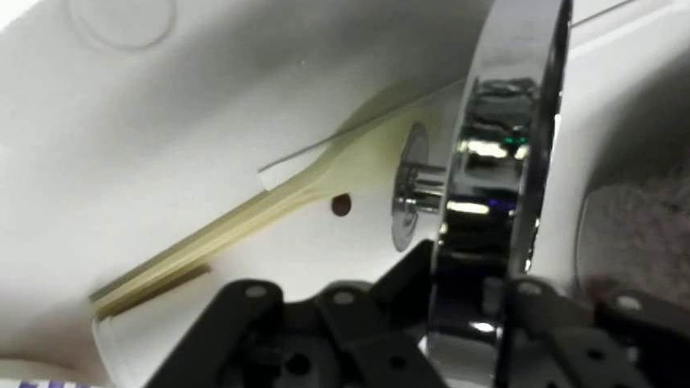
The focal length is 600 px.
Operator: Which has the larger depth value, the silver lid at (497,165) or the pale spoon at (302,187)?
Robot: pale spoon
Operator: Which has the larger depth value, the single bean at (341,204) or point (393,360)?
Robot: single bean at (341,204)
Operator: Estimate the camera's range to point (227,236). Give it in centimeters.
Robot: 21.5
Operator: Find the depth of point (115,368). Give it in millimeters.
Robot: 190
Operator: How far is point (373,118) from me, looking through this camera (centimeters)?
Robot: 21.1
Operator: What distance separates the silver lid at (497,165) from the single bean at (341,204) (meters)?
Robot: 0.110
